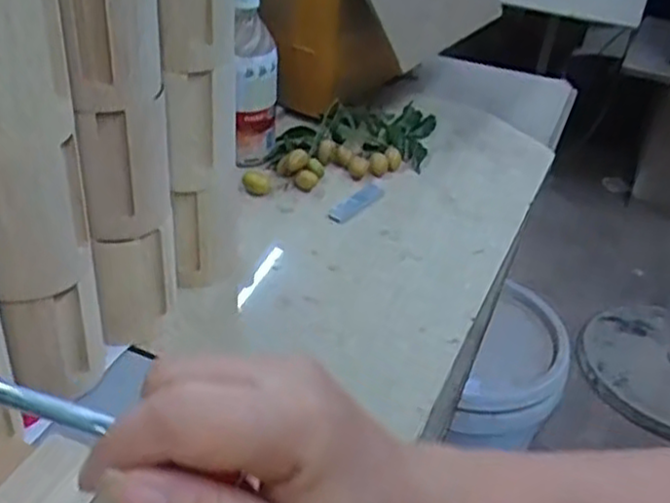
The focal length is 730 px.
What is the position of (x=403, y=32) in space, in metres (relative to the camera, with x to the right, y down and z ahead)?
(0.103, -0.327, 1.102)

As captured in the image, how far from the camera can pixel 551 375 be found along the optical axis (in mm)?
1076

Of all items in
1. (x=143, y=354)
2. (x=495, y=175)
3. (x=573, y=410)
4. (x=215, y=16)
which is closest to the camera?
(x=215, y=16)

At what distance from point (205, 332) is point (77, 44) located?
267 millimetres

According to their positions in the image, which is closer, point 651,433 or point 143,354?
point 143,354

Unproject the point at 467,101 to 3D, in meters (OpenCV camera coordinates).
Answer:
(0.176, -0.198, 0.977)

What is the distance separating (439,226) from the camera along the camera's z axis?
735 millimetres

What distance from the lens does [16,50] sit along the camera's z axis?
379mm

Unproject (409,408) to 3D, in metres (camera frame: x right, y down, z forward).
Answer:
(0.055, 0.117, 0.545)

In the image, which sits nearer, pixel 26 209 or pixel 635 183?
pixel 26 209

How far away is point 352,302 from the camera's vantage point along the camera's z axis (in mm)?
633

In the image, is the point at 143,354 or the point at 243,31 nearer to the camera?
the point at 143,354

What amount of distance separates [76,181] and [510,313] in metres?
0.822

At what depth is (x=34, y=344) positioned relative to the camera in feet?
1.550

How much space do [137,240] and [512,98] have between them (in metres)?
0.639

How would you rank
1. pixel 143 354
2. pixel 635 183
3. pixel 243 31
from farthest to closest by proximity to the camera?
pixel 635 183, pixel 243 31, pixel 143 354

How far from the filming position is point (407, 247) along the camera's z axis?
711 mm

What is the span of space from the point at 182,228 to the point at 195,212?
0.053 feet

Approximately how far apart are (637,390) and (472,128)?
0.884 meters

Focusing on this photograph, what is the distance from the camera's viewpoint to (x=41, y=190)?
429 millimetres

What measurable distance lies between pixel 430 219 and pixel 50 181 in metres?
0.415

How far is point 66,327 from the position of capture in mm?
489

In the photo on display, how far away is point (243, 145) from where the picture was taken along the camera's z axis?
781 mm
